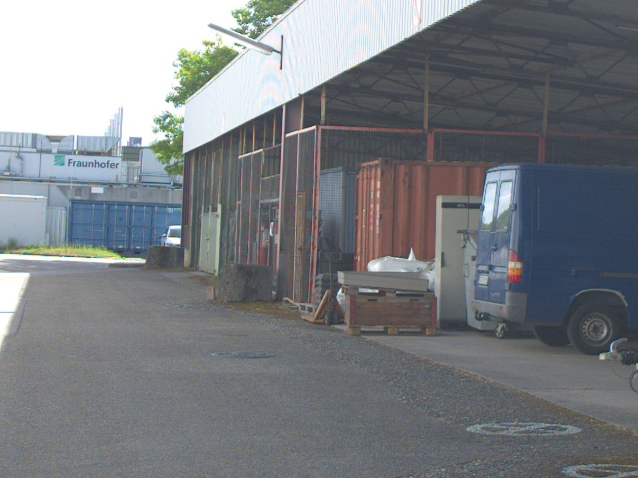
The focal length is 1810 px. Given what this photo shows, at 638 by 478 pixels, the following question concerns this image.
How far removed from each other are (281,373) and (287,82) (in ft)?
63.8

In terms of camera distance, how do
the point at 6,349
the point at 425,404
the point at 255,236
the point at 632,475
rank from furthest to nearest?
1. the point at 255,236
2. the point at 6,349
3. the point at 425,404
4. the point at 632,475

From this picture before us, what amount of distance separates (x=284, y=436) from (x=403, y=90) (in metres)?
35.6

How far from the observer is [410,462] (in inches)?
463

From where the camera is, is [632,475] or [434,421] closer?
[632,475]

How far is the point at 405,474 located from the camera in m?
11.3

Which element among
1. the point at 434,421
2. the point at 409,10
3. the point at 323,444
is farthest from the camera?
the point at 409,10

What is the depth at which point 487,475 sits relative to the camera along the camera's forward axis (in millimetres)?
11145

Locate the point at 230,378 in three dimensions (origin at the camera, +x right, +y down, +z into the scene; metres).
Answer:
(-0.87, 1.37, 17.79)

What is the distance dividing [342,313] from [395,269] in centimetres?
112

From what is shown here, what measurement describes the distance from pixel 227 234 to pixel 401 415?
38.7 meters

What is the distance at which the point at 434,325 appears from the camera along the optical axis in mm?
24973

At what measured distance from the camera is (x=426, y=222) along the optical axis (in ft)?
95.6

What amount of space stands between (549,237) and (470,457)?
982 cm

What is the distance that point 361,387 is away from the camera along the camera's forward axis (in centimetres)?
1713

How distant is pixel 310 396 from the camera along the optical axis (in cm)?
1614

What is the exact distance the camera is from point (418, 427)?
13.9 meters

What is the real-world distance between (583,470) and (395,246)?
698 inches

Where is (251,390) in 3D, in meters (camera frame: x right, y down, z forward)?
(-0.62, 1.38, 16.65)

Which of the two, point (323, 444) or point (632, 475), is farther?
point (323, 444)

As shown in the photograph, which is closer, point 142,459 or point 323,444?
point 142,459

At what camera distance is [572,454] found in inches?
485

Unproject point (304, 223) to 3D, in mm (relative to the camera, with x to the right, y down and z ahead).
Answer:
(-280, -303, 35332)
